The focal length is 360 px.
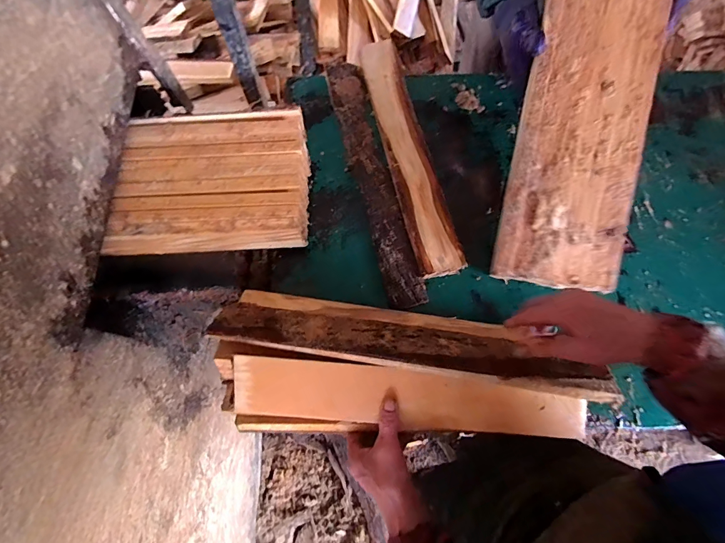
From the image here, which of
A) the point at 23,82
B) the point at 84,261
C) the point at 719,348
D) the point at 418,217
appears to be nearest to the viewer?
the point at 719,348

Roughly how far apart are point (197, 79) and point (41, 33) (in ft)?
2.16

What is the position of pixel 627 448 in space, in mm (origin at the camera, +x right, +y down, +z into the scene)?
(900, 601, 1226)

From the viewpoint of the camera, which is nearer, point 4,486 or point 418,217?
point 4,486

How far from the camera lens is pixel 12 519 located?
346mm

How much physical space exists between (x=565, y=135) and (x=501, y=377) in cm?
34.6

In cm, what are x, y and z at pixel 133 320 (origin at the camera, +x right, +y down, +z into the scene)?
(-35.6, 7.6, 55.8)

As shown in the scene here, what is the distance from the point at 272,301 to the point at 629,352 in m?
0.44

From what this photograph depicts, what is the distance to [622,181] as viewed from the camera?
0.49 metres

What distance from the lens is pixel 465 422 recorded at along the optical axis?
46.5 centimetres

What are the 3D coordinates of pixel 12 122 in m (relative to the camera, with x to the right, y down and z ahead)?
(-0.357, -0.151, 0.365)

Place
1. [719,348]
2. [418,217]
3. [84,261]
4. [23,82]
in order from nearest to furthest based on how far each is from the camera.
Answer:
[719,348] < [23,82] < [84,261] < [418,217]

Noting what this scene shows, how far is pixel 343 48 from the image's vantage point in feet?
4.37

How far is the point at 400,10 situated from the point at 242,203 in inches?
47.92

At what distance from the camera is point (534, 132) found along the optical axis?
0.51 m

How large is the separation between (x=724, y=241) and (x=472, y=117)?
46.7 cm

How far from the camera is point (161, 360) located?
623 millimetres

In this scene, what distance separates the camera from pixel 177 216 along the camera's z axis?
0.52 m

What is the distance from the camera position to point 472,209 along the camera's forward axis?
0.63 meters

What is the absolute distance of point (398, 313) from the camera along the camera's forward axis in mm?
550

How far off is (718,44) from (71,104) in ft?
6.01

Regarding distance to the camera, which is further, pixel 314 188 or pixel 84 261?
pixel 314 188

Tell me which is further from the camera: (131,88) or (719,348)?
(131,88)
